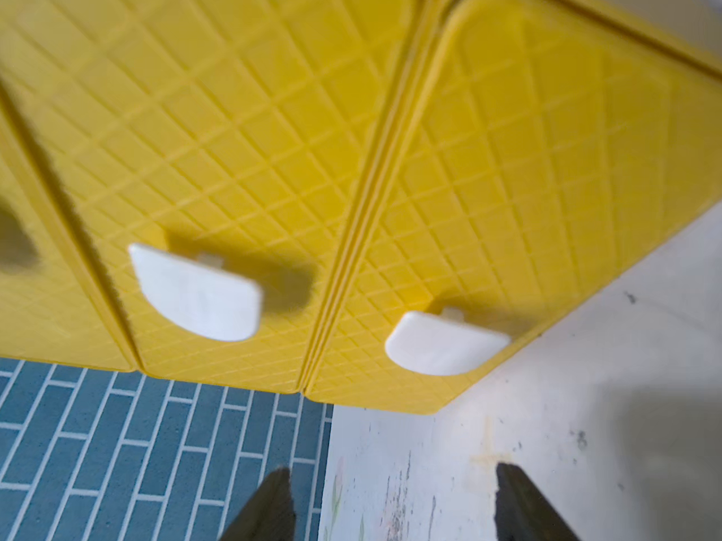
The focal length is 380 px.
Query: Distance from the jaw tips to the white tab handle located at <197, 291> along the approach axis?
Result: Estimated 0.026 m.
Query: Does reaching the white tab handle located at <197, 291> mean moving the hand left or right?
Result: The white tab handle located at <197, 291>? left.
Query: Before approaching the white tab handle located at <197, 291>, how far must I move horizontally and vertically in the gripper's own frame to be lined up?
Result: You'd move 0.051 m left and 0.036 m up.
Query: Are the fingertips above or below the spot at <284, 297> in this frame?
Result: The fingertips appear below the spot at <284, 297> in the frame.
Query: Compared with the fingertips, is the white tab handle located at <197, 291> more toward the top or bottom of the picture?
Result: The white tab handle located at <197, 291> is nearer the top of the picture than the fingertips.
